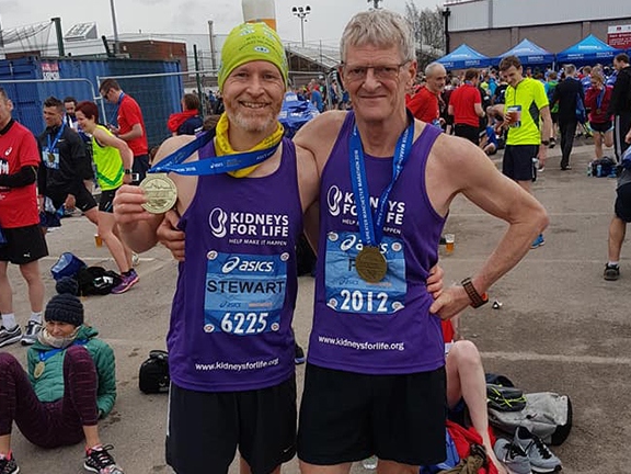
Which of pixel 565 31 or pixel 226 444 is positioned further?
pixel 565 31

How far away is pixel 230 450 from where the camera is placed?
2088mm

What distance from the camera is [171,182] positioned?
1.95 metres

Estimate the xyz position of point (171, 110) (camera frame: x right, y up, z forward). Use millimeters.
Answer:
(-4034, 3542, 17111)

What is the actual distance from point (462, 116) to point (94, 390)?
339 inches

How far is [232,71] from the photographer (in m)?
2.03

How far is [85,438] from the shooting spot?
335 centimetres

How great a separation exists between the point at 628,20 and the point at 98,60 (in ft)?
149

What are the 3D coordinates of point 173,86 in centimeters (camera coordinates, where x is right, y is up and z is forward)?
(-402, 426, 1730)

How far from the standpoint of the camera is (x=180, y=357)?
6.76 ft

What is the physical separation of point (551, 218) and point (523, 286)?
2969 mm

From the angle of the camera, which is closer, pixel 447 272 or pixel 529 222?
pixel 529 222

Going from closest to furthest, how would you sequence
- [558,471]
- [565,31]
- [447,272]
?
[558,471]
[447,272]
[565,31]

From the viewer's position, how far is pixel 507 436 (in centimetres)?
334

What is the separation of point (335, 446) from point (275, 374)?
0.31 m

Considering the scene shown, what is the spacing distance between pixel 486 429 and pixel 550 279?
3150 mm

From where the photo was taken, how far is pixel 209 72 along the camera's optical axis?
1707 centimetres

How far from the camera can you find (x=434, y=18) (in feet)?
199

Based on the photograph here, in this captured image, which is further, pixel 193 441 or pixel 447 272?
pixel 447 272

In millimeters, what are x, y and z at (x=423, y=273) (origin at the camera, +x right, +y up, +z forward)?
(362, -123, 2072)

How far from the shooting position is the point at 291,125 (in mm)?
6036

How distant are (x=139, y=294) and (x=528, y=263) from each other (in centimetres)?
398

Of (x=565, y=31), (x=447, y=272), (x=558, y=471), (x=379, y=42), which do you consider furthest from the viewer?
(x=565, y=31)
